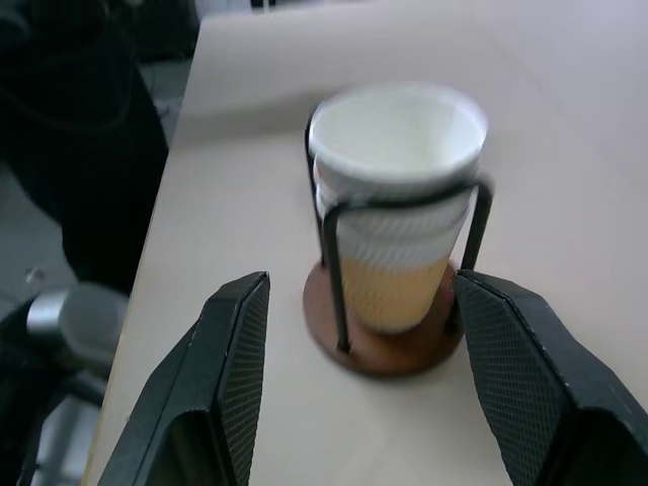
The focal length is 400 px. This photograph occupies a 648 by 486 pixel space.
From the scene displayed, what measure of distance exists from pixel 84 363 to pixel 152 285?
0.618ft

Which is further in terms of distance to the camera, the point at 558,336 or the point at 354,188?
the point at 354,188

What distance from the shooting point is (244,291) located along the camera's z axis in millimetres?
83

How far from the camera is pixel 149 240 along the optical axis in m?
0.325

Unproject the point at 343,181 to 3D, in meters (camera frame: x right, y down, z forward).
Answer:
(0.009, -0.023, 0.151)

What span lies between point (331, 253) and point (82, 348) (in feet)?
1.145

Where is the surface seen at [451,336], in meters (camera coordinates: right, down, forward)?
(0.074, 0.052, 0.223)

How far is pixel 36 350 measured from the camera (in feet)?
1.265

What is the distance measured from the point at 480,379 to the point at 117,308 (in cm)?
43.9

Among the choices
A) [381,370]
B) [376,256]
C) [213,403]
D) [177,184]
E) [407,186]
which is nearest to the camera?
[213,403]

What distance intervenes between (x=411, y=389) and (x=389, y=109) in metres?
0.149

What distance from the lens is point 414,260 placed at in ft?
0.576

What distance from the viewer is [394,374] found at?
218 mm

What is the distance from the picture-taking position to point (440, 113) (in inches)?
7.05

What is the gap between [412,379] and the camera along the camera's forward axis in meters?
0.226

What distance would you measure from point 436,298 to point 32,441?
38.3 cm

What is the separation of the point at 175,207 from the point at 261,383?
11.54 inches

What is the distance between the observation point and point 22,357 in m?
0.376

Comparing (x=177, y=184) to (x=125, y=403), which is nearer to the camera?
(x=125, y=403)

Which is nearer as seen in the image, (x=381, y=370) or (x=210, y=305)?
(x=210, y=305)

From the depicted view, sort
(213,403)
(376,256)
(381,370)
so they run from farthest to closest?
1. (381,370)
2. (376,256)
3. (213,403)

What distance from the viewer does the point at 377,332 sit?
22.8 centimetres

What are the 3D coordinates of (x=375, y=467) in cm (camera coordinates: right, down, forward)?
(2.7, 10.9, 19.4)
